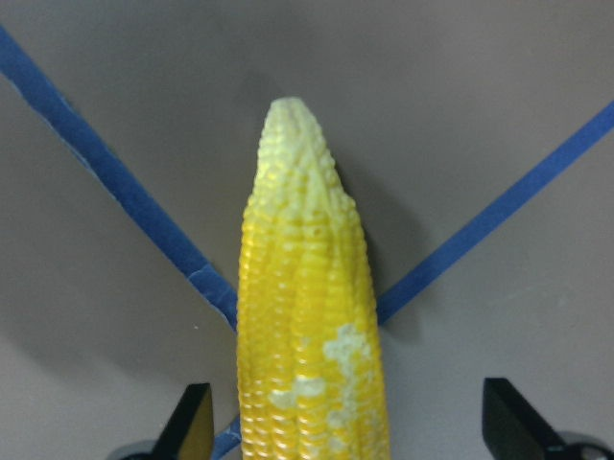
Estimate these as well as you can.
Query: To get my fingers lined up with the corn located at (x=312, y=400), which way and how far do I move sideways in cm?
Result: Left 1.1cm.
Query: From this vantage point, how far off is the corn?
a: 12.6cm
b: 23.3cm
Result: a
